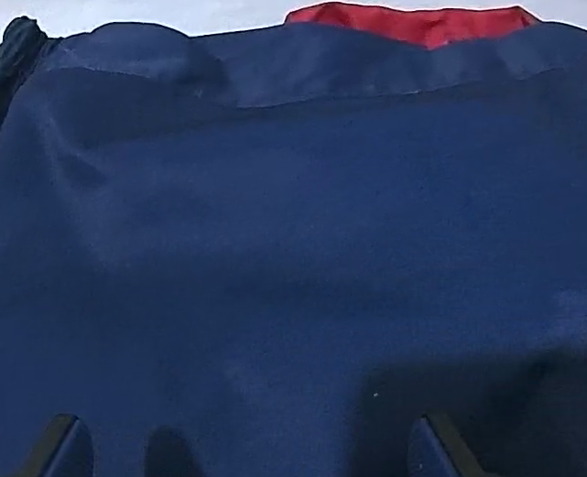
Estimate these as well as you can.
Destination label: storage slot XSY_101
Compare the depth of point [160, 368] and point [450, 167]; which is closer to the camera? point [160, 368]
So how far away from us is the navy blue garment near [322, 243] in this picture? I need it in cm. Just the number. 17.9
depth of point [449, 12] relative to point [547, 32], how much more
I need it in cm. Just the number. 4.6
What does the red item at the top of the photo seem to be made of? Fabric
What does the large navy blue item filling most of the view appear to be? A garment or cloth
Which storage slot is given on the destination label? The storage slot given is XSY_101.
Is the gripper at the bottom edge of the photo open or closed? Open
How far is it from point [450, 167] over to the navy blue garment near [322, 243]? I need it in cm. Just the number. 5.4
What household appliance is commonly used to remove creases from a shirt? An iron
